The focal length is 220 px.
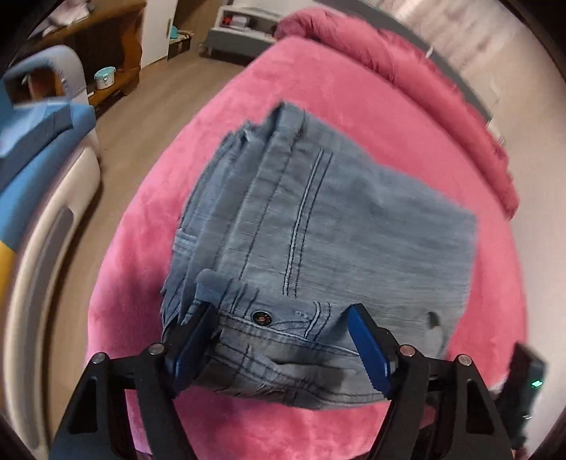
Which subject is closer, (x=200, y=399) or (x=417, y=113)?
(x=200, y=399)

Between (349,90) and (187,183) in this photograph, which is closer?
(187,183)

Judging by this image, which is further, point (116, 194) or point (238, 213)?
point (116, 194)

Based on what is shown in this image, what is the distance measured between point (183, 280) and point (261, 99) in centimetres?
27.5

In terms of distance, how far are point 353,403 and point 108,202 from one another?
802 millimetres

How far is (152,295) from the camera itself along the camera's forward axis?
134 millimetres

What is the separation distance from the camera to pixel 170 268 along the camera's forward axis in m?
0.135

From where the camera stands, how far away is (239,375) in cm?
10.8

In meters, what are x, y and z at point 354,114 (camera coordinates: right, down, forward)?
(0.132, -0.239, 0.325)

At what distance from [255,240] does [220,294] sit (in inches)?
1.75

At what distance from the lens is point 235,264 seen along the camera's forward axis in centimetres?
13.4

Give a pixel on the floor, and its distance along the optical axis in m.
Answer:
[149, 92], 0.773 m

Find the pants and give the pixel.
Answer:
[318,226]

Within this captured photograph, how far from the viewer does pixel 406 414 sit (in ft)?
0.128

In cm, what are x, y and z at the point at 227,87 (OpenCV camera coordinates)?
(-8.5, -25.2, 27.0)

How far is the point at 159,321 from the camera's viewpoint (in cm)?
12.8

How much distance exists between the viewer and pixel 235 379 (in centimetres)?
10.8

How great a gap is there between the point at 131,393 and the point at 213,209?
0.483 ft

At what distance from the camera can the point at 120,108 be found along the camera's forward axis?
68.1 centimetres

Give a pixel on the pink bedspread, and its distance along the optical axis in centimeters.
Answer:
(318, 88), 33.0 centimeters
